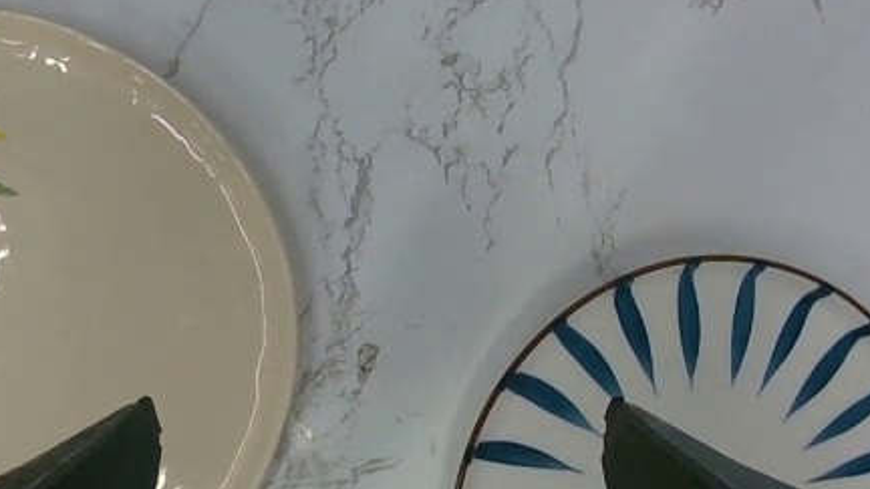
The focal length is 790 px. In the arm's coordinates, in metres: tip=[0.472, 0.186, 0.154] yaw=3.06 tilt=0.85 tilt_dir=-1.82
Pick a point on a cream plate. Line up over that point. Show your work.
Cream plate: at (11, 242)
Spot straight below the gripper: (314, 360)
Offset right in the picture ≈ -0.101 m
Offset up in the picture ≈ 0.043 m
Picture right, in the arm's axes = (cos(yaw), sin(yaw)) = (cos(3.06), sin(3.06)) = (-0.997, 0.082)
Picture up, in the arm's axes = (-sin(yaw), cos(yaw)) = (-0.082, -0.997)
Move = offset right × picture right + offset up × picture up = -0.101 × (-0.997, 0.082) + 0.043 × (-0.082, -0.997) = (0.097, -0.051) m
Target = tip + move = (0.472, 0.186) + (0.097, -0.051) = (0.569, 0.135) m
Length of the move = √(0.097² + (-0.051)²) = 0.110 m
Lined up already (within 0.02 m)? 0.110 ≥ 0.02, so no
